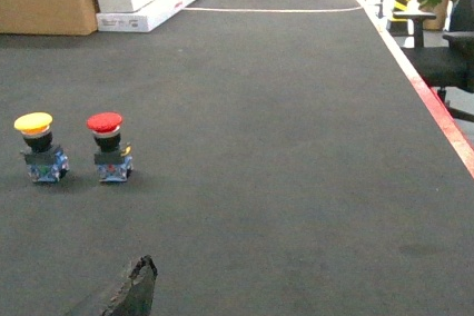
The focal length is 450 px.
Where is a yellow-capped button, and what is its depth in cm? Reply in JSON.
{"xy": [36, 122], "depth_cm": 49.9}
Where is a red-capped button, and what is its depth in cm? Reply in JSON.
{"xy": [102, 122], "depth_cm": 50.0}
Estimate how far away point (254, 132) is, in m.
0.665
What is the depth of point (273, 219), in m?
0.477
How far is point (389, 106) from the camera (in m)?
0.768
